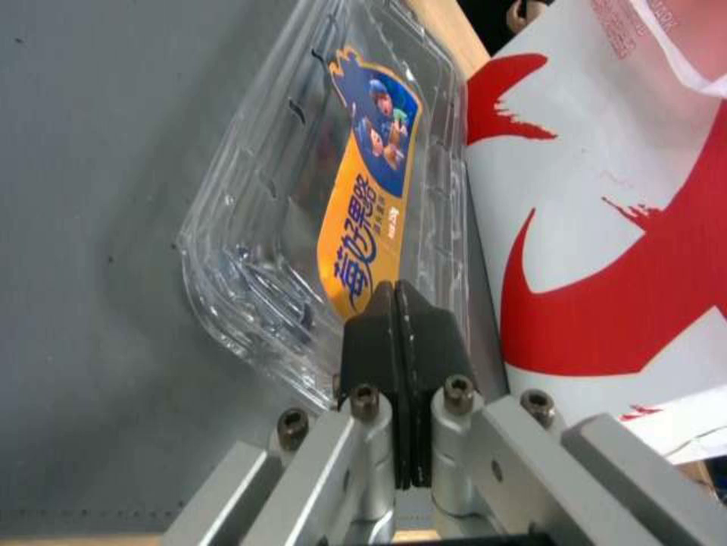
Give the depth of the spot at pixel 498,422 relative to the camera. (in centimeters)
Depth: 7.8cm.
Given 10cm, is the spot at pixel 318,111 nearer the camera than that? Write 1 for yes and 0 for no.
0
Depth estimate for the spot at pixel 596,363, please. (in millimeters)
Looks like 230mm.
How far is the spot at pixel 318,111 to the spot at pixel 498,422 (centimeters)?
I'd say 16.4cm.
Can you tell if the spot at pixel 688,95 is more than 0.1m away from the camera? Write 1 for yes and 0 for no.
1
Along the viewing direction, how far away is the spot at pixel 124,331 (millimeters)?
97mm from the camera.
